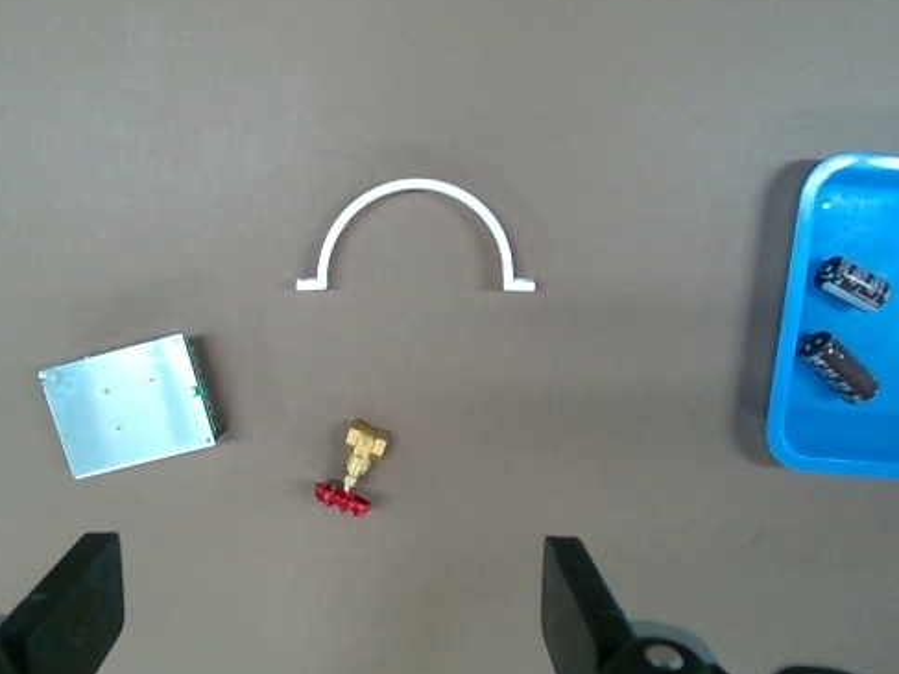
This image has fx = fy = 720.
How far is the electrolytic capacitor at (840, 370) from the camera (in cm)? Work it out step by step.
Real span ≈ 6.6 cm
Edge pixels: (808, 338), (868, 398)
Span in pixels = √((868 - 808)² + (398 - 338)²) = 85 px
Distance = focal length · real span / span in pixels = 720 · 6.6 / 85 = 55.9 cm
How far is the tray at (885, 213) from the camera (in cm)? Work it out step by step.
Real span ≈ 26.1 cm
Edge pixels: (862, 474), (886, 155)
Span in pixels = √((886 - 862)² + (474 - 155)²) = 320 px
Distance = focal length · real span / span in pixels = 720 · 26.1 / 320 = 58.7 cm
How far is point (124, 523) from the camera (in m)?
0.655
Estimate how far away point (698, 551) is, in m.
0.640
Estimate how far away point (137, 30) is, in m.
0.596
